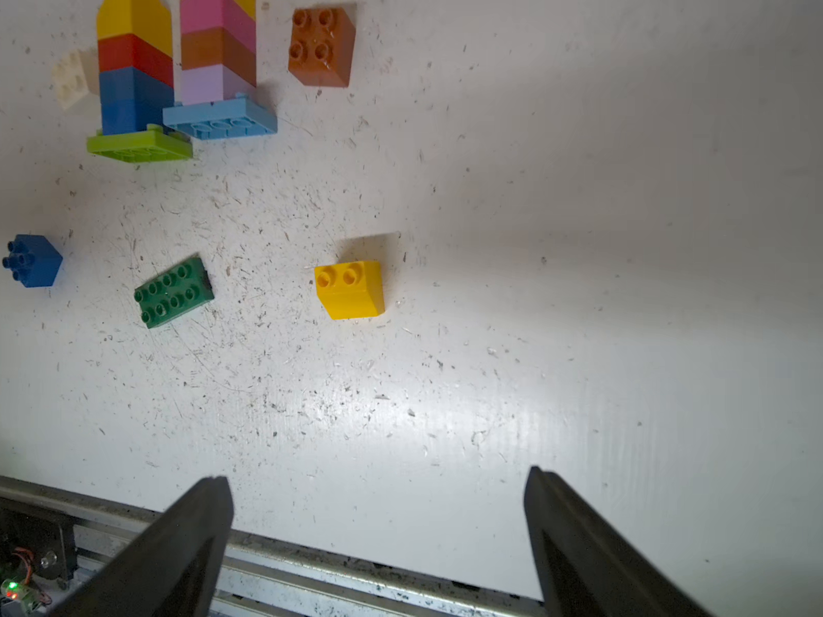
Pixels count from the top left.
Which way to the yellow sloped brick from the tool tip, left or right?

left

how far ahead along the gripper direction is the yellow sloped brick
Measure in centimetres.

11.6

